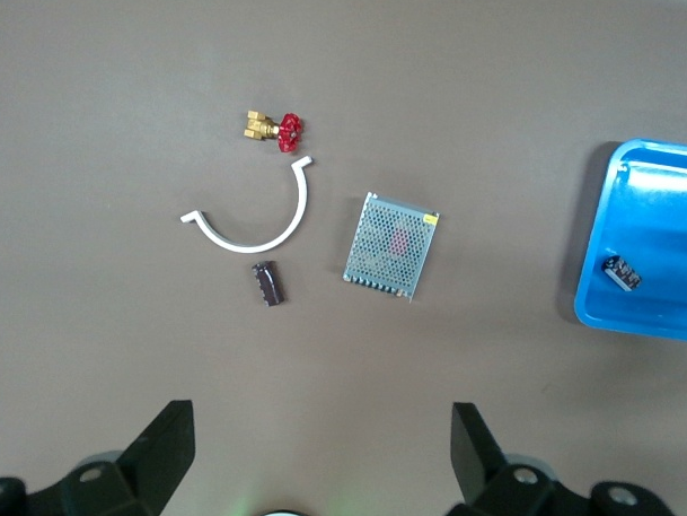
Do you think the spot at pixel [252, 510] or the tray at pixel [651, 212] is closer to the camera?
It looks like the tray at pixel [651, 212] is nearer.
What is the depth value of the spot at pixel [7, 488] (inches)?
3.9 in, roughly.
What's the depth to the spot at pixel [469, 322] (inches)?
Depth: 25.5 in.
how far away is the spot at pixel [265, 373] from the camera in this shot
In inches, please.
Somewhere near 26.4 in.
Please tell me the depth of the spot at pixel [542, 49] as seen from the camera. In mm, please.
The depth is 581 mm.
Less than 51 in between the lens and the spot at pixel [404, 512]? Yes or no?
yes
